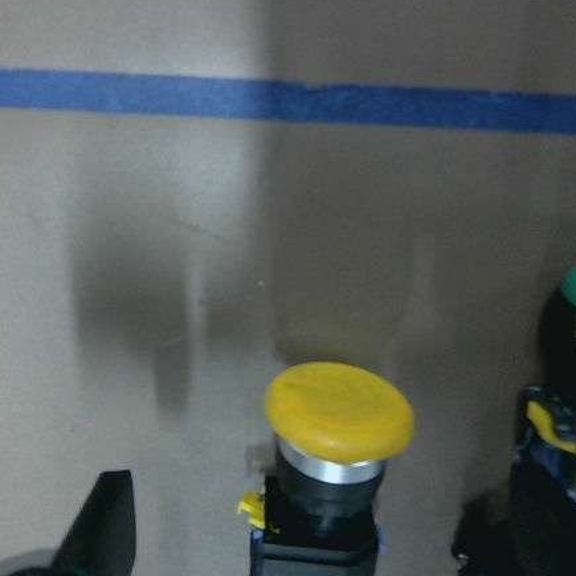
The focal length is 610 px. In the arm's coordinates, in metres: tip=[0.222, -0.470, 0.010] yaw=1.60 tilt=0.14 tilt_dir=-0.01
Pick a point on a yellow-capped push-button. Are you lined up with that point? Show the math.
Yellow-capped push-button: at (339, 413)
Spot straight below the gripper: (316, 480)
Offset right in the picture ≈ 0.006 m
Offset up in the picture ≈ 0.020 m
Picture right, in the arm's axes = (cos(yaw), sin(yaw)) = (cos(1.60), sin(1.60)) = (-0.029, 1.000)
Picture up, in the arm's axes = (-sin(yaw), cos(yaw)) = (-1.000, -0.029)
Move = offset right * picture right + offset up * picture up = 0.006 * (-0.029, 1.000) + 0.020 * (-1.000, -0.029) = (-0.020, 0.005) m
Goal = tip + move = (0.222, -0.470) + (-0.020, 0.005) = (0.202, -0.465) m
Distance to move = sqrt((-0.020)^2 + 0.005^2) = 0.021 m
Lined up (within 0.02 m)? 0.021 >= 0.02, so no
